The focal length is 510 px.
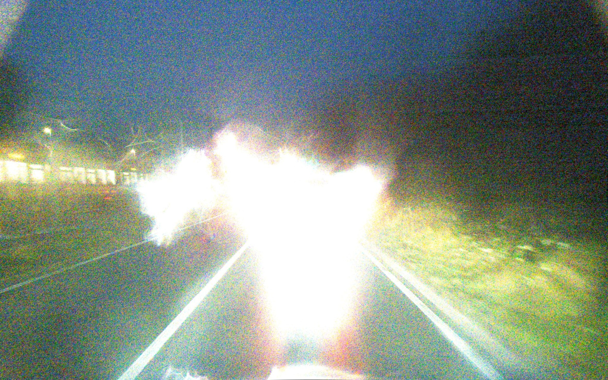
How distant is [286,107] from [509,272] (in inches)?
232

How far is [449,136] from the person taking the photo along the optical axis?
21.0 metres

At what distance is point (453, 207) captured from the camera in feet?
52.3

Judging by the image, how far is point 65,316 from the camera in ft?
20.3

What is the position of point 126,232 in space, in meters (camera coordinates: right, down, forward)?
(-5.49, 1.32, 15.37)

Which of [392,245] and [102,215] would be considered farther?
[102,215]

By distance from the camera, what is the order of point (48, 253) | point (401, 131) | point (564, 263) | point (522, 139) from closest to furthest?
point (564, 263) < point (48, 253) < point (522, 139) < point (401, 131)

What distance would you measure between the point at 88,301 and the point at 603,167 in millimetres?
9703

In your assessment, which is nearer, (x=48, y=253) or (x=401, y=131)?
(x=48, y=253)

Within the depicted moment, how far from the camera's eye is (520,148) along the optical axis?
1450 cm

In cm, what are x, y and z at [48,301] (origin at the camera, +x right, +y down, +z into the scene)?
(-352, 147, 690)

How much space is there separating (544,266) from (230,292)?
440 centimetres

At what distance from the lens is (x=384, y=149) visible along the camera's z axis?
34.0 m

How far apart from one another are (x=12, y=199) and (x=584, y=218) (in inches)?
1039

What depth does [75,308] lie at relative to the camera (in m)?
6.43

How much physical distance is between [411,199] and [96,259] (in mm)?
12828

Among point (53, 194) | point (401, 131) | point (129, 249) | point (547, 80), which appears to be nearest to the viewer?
point (129, 249)

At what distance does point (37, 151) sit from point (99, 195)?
30.1 feet

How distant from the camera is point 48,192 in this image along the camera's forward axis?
97.5ft

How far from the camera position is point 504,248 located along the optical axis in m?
8.51

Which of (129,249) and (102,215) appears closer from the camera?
(129,249)

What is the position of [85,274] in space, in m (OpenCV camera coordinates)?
(-4.05, 1.50, 9.26)

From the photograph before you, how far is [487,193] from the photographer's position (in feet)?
54.0
